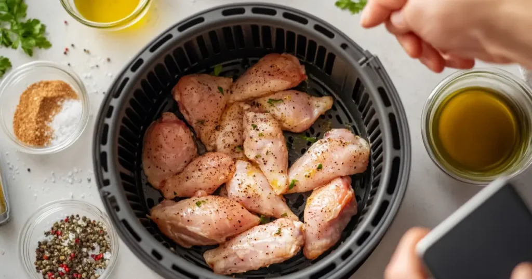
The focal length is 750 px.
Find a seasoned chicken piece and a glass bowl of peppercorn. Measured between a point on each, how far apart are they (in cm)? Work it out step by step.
Seasoned chicken piece: pixel (201, 220), depth: about 54.1 cm
Glass bowl of peppercorn: pixel (68, 241), depth: about 57.7 cm
Difference in the image plane: about 10.8 cm
Depth difference = 57.7 - 54.1 = 3.6 cm
Straight-line distance = sqrt(difference in the image plane^2 + depth difference^2) = sqrt(10.8^2 + 3.6^2) = 11.4 cm
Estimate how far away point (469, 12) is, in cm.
39.6
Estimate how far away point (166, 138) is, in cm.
55.9
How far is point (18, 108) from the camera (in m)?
0.59
